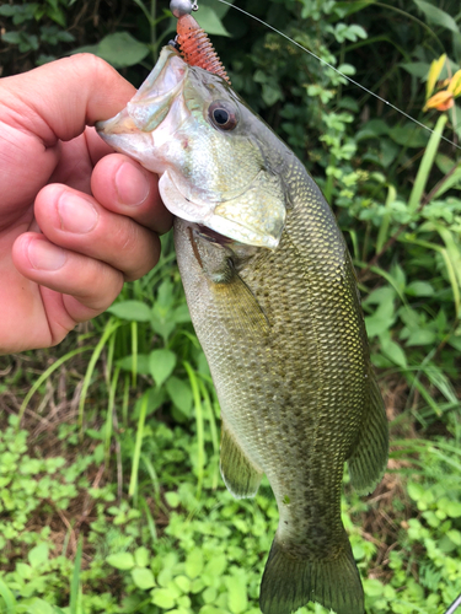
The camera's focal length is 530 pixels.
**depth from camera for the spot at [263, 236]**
Approximately 212 mm

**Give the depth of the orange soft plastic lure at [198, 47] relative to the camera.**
Approximately 206 mm

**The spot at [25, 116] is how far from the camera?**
Approximately 225 mm

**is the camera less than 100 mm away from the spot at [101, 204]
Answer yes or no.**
No

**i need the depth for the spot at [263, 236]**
Approximately 212 mm

